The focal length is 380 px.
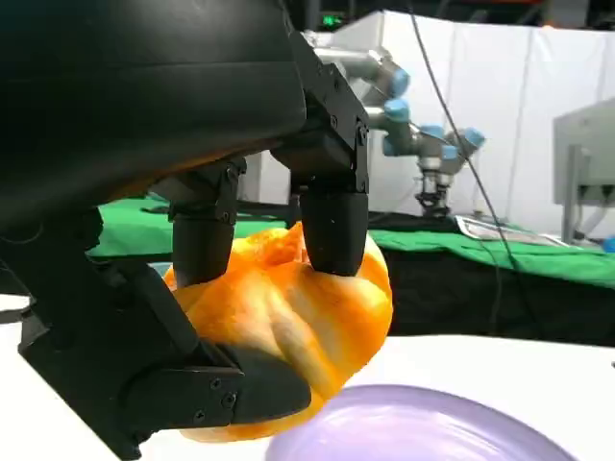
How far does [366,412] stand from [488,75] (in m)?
2.134

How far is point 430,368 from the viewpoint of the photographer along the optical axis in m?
0.428

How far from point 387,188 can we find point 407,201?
0.126m

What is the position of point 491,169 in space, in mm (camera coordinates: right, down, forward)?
(940, -330, 1983)

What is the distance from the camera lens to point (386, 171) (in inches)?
80.01

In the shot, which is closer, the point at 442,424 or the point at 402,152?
the point at 442,424

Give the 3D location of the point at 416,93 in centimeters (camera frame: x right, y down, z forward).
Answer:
(54.0, -72.3, 196.4)

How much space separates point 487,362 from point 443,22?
80.79 inches

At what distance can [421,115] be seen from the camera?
1.971m

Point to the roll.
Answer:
[297, 317]

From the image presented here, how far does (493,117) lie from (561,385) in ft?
6.192

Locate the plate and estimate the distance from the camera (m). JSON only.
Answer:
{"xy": [423, 431], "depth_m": 0.290}

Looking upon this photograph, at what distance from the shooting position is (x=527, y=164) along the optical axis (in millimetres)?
1960

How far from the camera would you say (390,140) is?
4.002 ft

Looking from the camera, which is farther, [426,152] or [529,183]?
[529,183]

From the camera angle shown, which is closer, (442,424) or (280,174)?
(442,424)

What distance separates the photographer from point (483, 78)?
6.516 feet

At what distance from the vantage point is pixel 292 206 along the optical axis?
0.816 m

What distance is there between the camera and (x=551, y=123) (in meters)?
1.943
